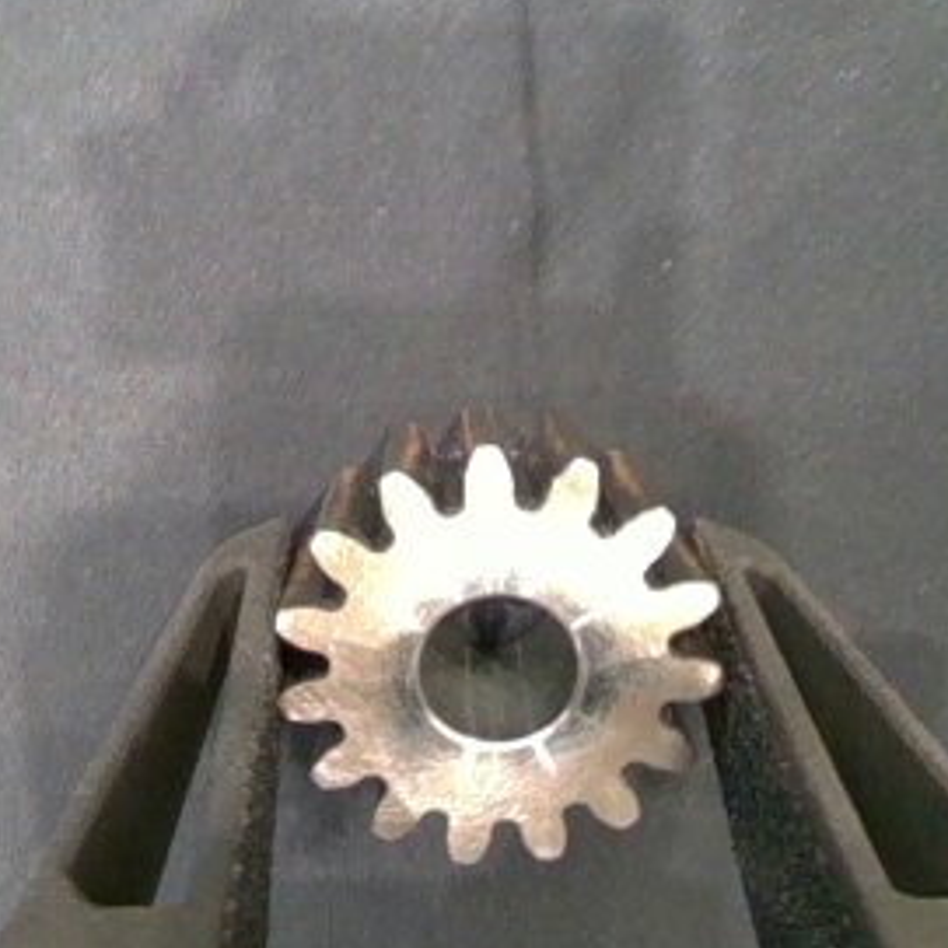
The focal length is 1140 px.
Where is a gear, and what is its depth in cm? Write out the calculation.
Pixel: (498, 568)
Edges: (309, 654), (673, 654)
Size in pixels = 673 - 309 = 364 px
True size: about 3.4 cm
Depth = focal length * true size / size in pixels = 1140 * 3.4 / 364 = 10.6 cm
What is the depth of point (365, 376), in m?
0.120
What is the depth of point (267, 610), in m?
0.107
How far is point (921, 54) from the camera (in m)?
0.108
